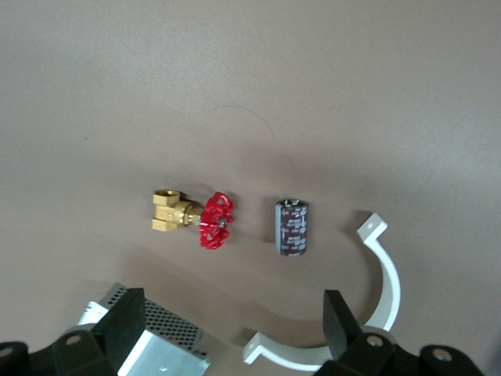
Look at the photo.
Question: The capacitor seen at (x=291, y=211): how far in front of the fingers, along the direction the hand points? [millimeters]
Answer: Something like 106 millimeters.

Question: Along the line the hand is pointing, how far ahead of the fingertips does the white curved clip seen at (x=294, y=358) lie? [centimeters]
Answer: Around 14.0 centimeters to go.

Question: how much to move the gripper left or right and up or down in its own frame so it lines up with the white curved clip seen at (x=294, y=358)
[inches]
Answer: You'd move 2.1 inches to the right and 4.9 inches down.

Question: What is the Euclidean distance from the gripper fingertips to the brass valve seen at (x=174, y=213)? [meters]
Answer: Looks like 0.132 meters.

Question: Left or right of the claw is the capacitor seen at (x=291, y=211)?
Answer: For the capacitor seen at (x=291, y=211), it's right.

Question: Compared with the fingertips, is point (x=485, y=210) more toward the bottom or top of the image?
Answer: Point (x=485, y=210) is nearer the top of the image than the fingertips.

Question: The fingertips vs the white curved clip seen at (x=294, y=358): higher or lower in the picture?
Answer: In the picture, the fingertips appear higher than the white curved clip seen at (x=294, y=358).

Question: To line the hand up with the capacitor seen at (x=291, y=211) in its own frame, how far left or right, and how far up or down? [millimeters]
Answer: To line the gripper up with the capacitor seen at (x=291, y=211) in its own frame, it should move 44 millimeters to the right and 36 millimeters up.

